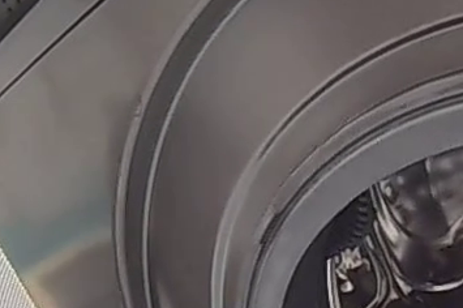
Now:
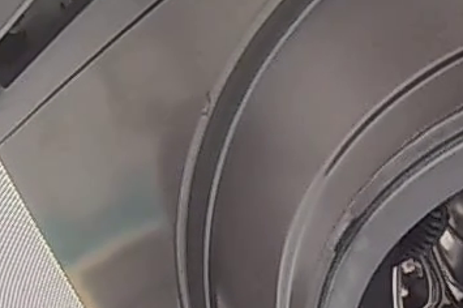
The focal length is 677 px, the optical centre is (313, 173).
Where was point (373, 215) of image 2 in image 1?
[294, 210]
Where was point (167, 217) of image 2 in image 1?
[114, 217]
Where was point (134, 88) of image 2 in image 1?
[74, 91]
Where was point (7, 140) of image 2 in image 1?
out of view
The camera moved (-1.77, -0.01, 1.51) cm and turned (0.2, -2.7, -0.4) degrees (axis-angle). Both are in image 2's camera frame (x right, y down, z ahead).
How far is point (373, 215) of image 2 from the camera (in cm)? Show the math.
Match in image 1: (294, 210)
Lens distortion: small
Corrected for the turn = (294, 210) rotated by (-0.2, 2.7, 0.4) degrees = (326, 212)
Disparity in x = 326 - 373 = -47 px
Pixels from centre = 326 - 313 = 13 px
Depth = (focal length · move right - pixels from centre · move ahead) / disparity = (677 · (-1.77) - 13 · 1.51) / (-47) = (-1198.29 - 19.63) / (-47) = -1217.92 / (-47) = 25.9 cm
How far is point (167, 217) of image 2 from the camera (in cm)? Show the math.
Match in image 1: (114, 217)
Lens distortion: too large to triangulate
Depth ≈ 32.3 cm
